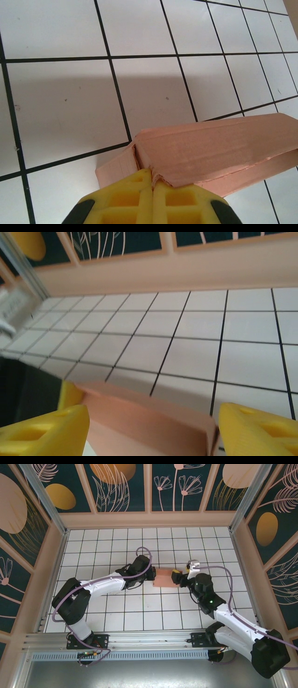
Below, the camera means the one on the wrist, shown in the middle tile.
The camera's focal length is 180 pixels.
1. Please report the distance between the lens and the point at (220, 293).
19.1 inches
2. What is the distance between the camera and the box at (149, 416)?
6.8 inches
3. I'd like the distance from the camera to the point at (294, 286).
17.2 inches
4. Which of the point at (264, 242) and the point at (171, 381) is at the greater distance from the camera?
The point at (264, 242)
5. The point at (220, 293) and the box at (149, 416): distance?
16.5 inches
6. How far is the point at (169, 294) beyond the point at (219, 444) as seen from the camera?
12.3 inches
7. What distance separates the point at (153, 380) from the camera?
13.1 inches
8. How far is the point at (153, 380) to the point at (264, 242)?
15.9 inches
